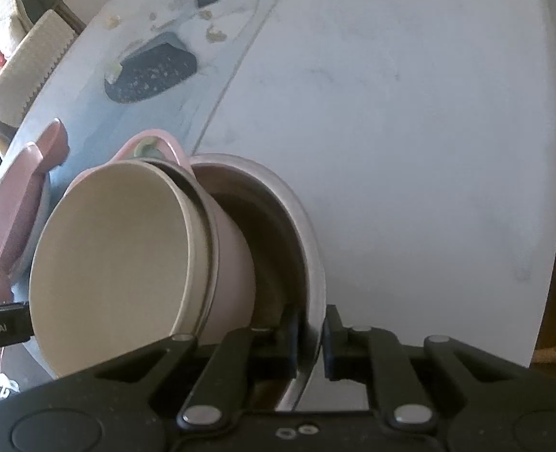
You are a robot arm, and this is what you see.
How much farther than the spot at 407,78 is the spot at 196,92 from the camera? Answer in cm. Tell me briefly.
Around 8.3 cm, I think.

How far is the spot at 202,13 from where the picture was taken? Answer in cm. Tell me briefly.
Roughly 41.0 cm.

Estimate how far from the lens the spot at 479,151 is. Answer in cm. Answer in a sentence.
That's 21.6 cm.

